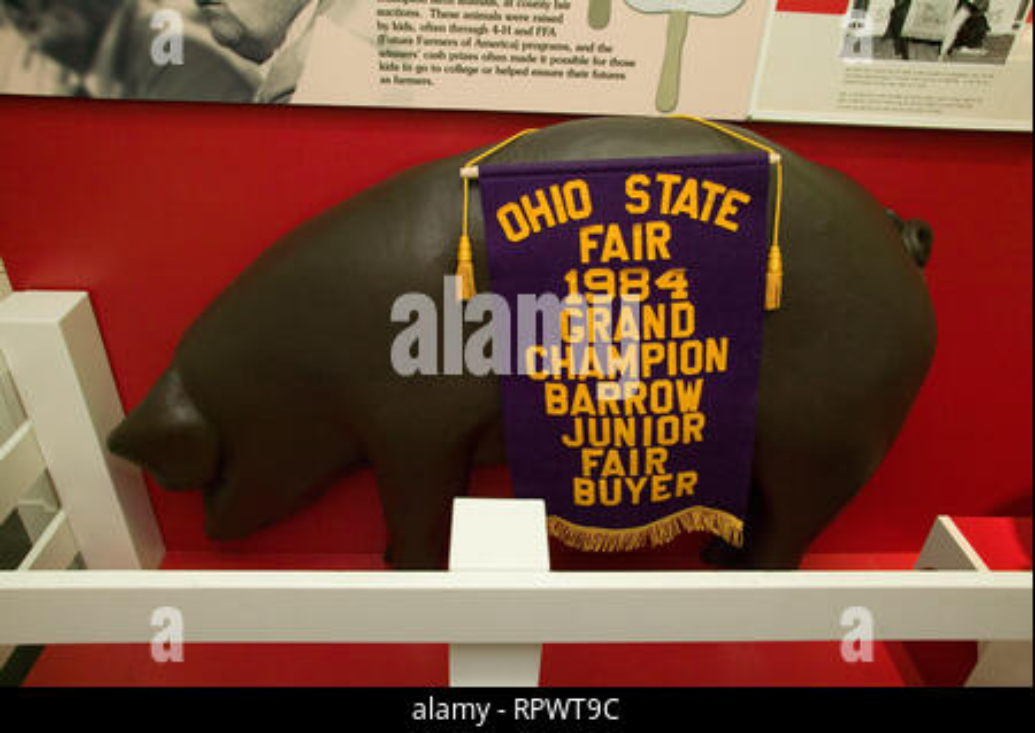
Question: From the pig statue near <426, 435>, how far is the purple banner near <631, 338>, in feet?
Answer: 1.1 feet

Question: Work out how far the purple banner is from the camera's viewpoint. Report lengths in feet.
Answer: 4.1 feet

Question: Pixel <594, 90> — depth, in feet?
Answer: 4.6 feet

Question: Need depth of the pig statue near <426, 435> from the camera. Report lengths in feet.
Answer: 4.3 feet

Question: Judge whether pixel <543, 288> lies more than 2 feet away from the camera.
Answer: yep

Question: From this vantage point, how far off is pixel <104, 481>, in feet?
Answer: 5.3 feet

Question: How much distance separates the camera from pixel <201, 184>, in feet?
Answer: 4.8 feet

